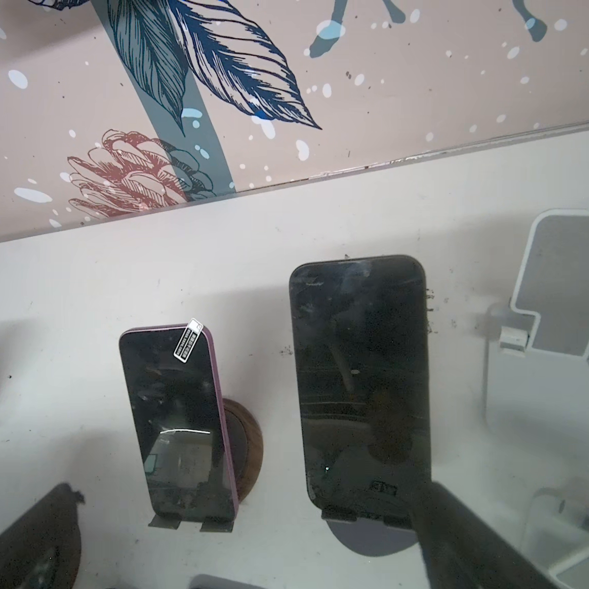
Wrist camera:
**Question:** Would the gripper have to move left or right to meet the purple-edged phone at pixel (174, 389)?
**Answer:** left

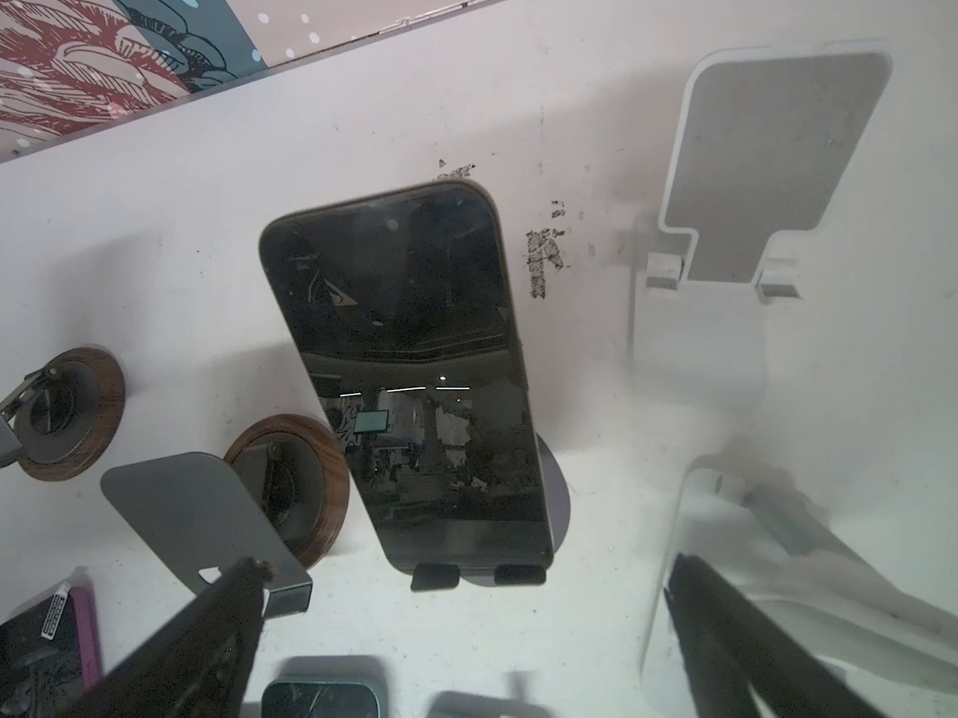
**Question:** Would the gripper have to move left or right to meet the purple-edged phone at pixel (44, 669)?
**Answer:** left

